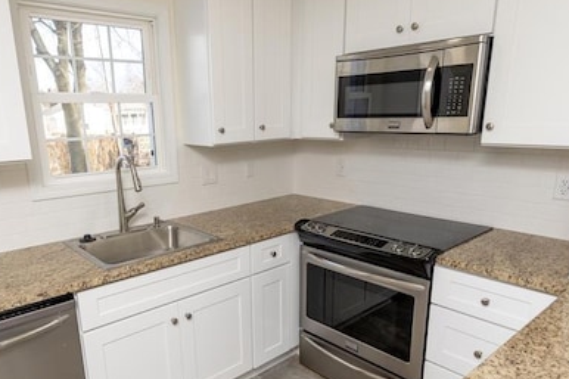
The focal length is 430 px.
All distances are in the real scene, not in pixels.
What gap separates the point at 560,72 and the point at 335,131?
111 cm

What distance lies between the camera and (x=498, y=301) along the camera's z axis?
1.82m

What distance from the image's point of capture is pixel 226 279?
2.16 meters

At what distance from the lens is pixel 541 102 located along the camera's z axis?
1928 millimetres

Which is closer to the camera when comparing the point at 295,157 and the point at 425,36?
the point at 425,36

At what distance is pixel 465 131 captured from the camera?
2.07 meters

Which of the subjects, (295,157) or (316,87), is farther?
(295,157)

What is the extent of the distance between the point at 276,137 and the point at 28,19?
1.47m

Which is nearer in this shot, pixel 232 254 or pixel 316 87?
pixel 232 254

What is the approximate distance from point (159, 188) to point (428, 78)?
1536 millimetres

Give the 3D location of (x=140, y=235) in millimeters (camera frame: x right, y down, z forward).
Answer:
(-819, 260, 2344)

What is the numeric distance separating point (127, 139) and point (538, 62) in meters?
1.97

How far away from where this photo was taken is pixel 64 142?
2195 mm

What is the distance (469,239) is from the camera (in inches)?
85.6

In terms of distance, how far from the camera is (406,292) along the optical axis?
2049 mm

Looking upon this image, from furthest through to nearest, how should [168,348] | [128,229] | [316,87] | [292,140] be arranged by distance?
[292,140] > [316,87] > [128,229] > [168,348]

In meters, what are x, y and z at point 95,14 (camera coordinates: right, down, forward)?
(-1.00, -0.91, 2.24)

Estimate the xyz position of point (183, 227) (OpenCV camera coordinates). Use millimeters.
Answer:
(-586, 223, 2408)

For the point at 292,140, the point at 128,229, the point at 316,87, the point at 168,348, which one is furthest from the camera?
the point at 292,140

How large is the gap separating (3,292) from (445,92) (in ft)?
6.72

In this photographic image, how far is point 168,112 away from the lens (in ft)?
8.34

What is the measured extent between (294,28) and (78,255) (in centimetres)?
184

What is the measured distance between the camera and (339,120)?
2.55m
